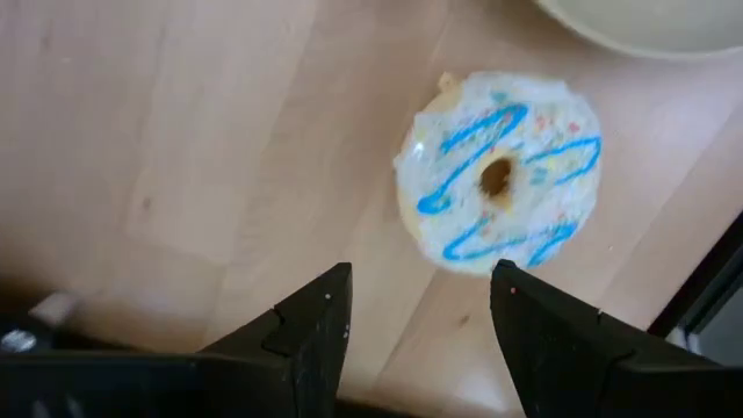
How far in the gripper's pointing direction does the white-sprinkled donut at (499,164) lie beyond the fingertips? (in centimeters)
4.6 centimeters
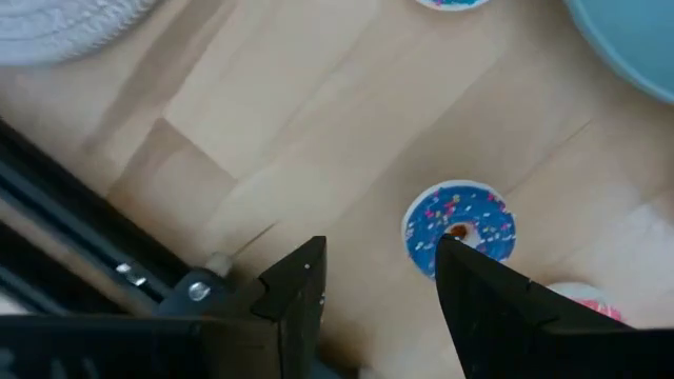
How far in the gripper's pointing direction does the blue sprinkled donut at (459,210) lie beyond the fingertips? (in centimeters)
3.9 centimeters
